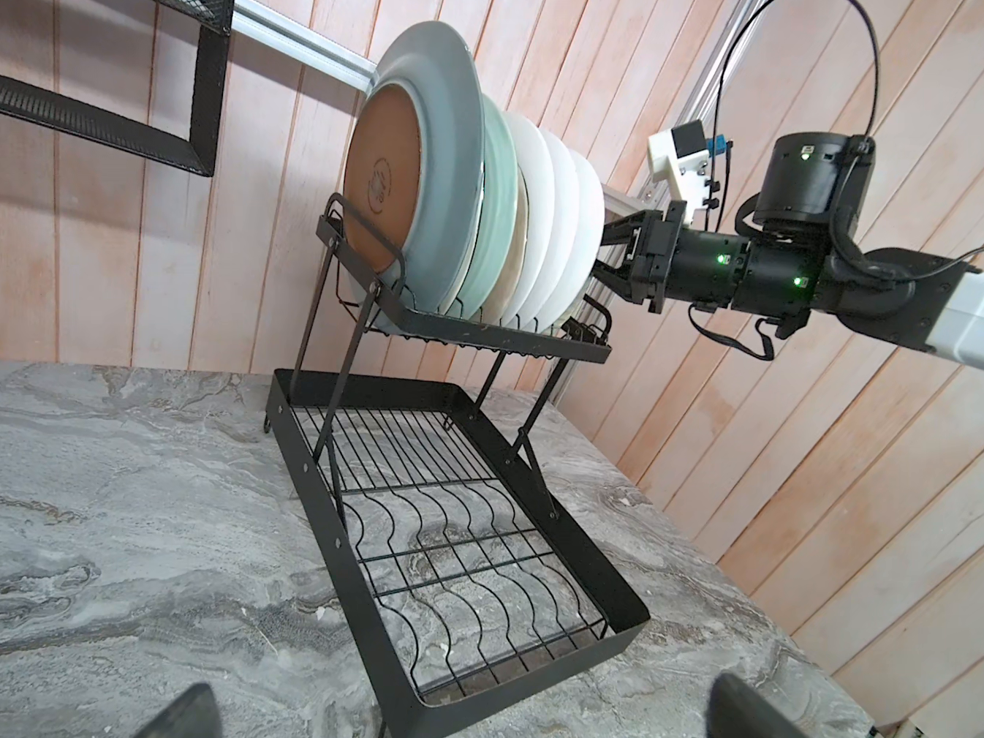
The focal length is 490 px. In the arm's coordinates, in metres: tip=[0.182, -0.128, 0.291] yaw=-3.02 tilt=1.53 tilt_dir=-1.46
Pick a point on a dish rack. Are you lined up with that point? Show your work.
Dish rack: at (484, 595)
Spot straight below the gripper: below the image
Error right in the image: about 0.134 m
Error up in the image: about 0.318 m
Image right, in the arm's axes = (cos(yaw), sin(yaw)) = (cos(-3.02), sin(-3.02)) = (-0.993, -0.121)
Image up, in the arm's axes = (-sin(yaw), cos(yaw)) = (0.121, -0.993)
Move = error right * image right + error up * image up = 0.134 * (-0.993, -0.121) + 0.318 * (0.121, -0.993) = (-0.095, -0.332) m
New position = tip + move = (0.182, -0.128) + (-0.095, -0.332) = (0.087, -0.460) m
Length of the move = sqrt((-0.095)^2 + (-0.332)^2) = 0.345 m
Lined up (within 0.02 m)? 0.345 >= 0.02, so no
